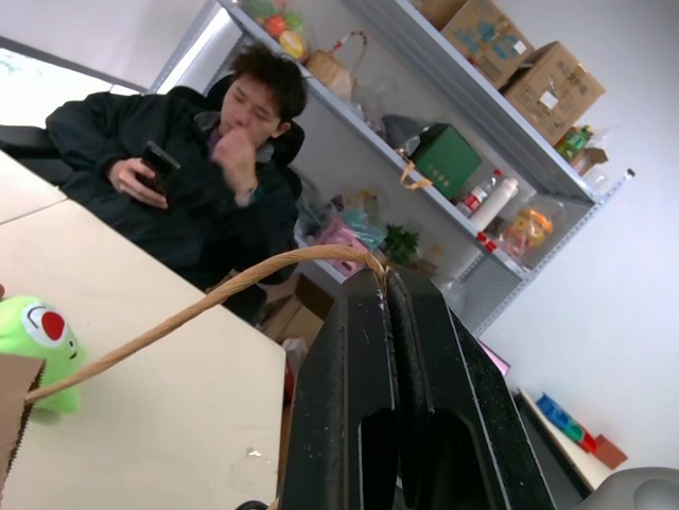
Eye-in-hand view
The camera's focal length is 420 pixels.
Prompt: Please verify whether the lens is less than 220 centimeters from the point at <288, 85>.
Response: Yep.

Prompt: Depth to the point at <218, 490>, please. (Unit: centimeters) Round it.
Response: 39

Prompt: Can you tell me whether the point at <420, 375> or the point at <412, 163> is closer to the camera?
Response: point at <420, 375>

Prompt: For this image, determine the depth of the point at <419, 316>. (Unit: centimeters) Round it.
Response: 7

